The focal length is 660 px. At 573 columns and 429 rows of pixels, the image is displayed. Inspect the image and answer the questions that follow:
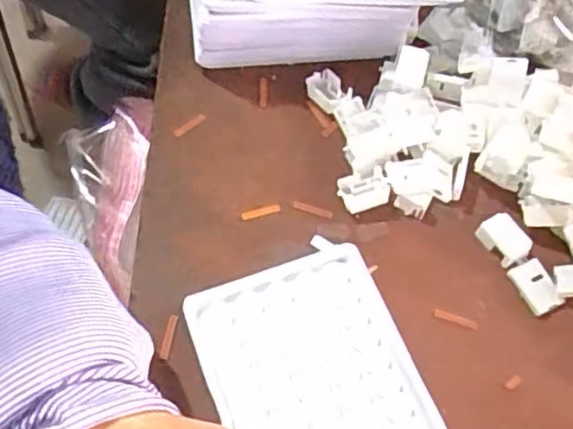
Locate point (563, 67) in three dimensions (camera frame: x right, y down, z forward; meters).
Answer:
(0.163, -0.088, 0.395)

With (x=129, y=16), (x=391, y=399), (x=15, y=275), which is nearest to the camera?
(x=15, y=275)

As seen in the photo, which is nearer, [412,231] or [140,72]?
[412,231]

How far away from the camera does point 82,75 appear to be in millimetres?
1001

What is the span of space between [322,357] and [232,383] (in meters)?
0.045

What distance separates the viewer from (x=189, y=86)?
0.405m

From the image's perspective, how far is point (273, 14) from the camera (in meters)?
0.373

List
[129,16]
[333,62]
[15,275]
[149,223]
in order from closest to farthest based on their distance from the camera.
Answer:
[15,275] < [149,223] < [333,62] < [129,16]

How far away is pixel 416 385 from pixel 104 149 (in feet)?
2.075

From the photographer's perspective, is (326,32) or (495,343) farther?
(326,32)

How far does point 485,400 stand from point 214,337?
13.4cm

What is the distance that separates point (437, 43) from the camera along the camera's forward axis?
438 mm

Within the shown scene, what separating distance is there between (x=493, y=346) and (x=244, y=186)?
0.155 m

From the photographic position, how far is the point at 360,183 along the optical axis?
379 millimetres

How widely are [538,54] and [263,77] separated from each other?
6.67 inches

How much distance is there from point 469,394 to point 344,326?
2.68 inches

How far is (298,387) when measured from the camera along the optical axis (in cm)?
32.3

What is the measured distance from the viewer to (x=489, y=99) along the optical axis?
15.60 inches

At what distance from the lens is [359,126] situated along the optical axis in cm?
39.3

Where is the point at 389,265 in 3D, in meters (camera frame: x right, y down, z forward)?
(0.055, 0.027, 0.368)

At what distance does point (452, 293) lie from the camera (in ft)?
1.193

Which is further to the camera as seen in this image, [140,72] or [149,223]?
[140,72]

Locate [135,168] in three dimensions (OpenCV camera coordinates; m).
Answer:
(-0.202, -0.062, 0.869)
